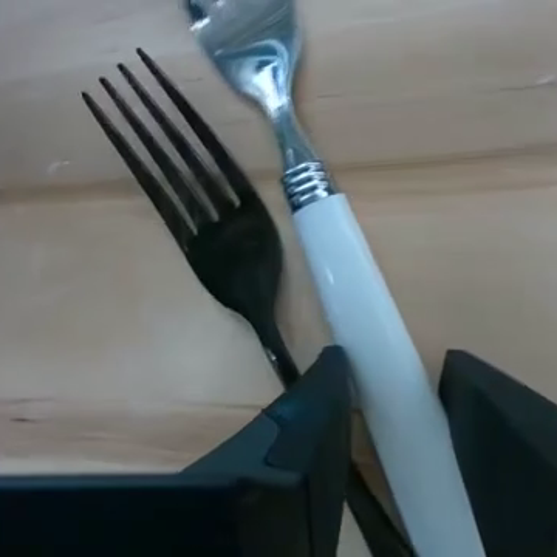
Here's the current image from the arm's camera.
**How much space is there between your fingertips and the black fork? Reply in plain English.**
approx 5.6 cm

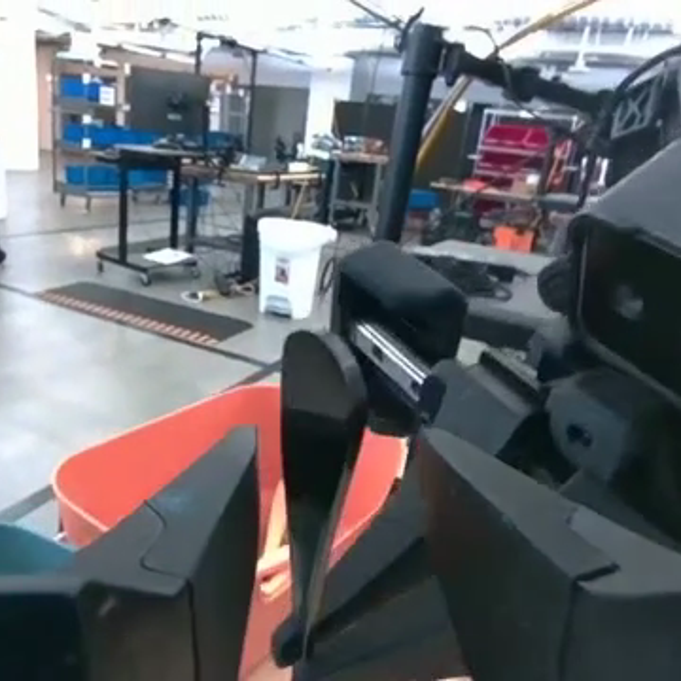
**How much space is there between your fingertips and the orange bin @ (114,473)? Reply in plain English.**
approx 42.5 cm

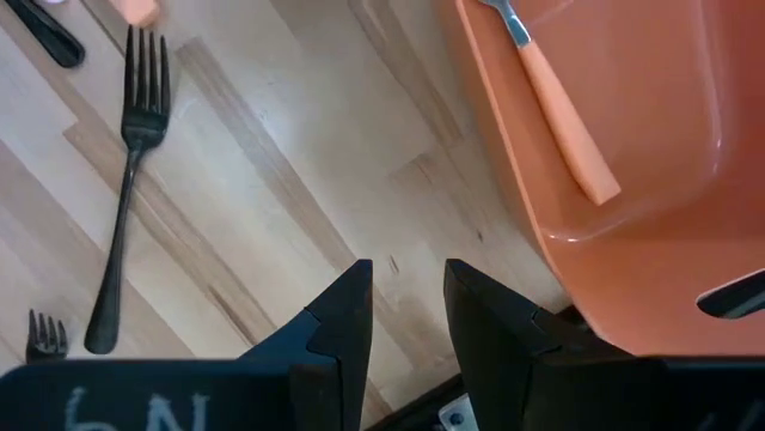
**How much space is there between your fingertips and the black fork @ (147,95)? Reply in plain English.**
approx 20.5 cm

